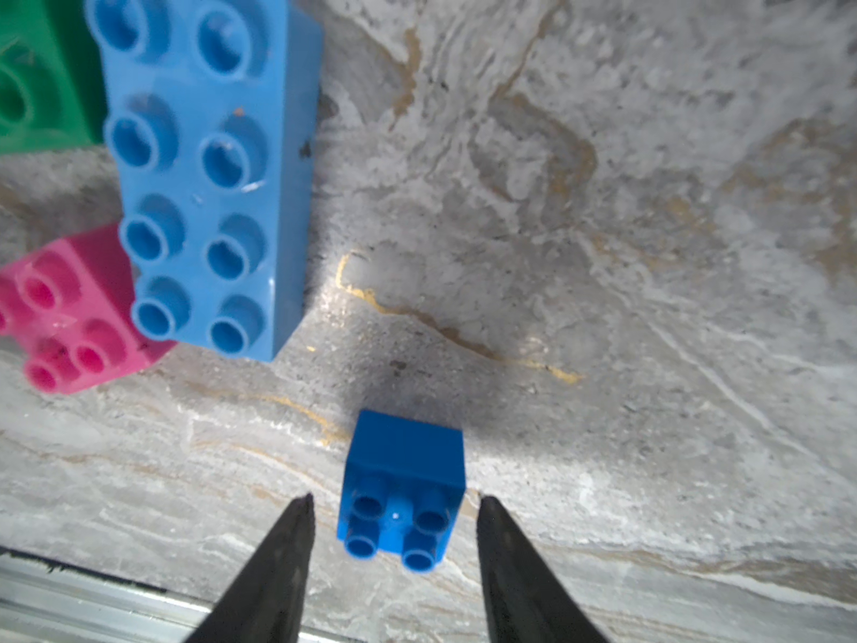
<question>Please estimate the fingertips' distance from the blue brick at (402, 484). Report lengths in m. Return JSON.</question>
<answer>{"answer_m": 0.010}</answer>
